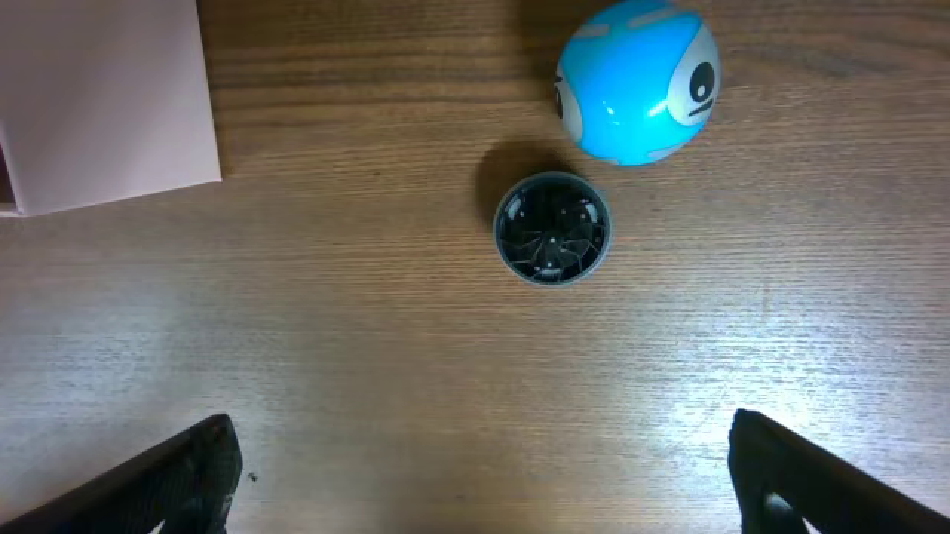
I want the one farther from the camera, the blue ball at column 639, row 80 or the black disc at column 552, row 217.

The black disc

